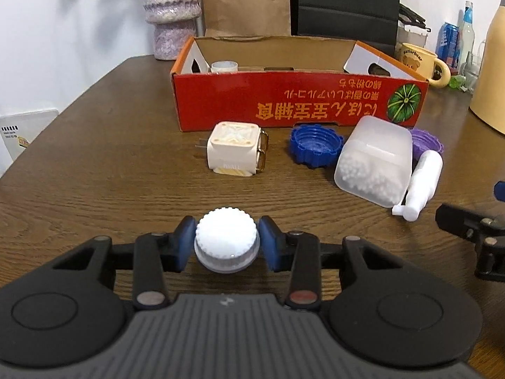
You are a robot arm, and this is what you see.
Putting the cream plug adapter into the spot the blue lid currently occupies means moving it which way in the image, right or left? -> Right
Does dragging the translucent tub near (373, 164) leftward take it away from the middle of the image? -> No
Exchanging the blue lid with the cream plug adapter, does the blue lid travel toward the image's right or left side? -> Left
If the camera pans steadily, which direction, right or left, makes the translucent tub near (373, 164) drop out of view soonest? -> Left
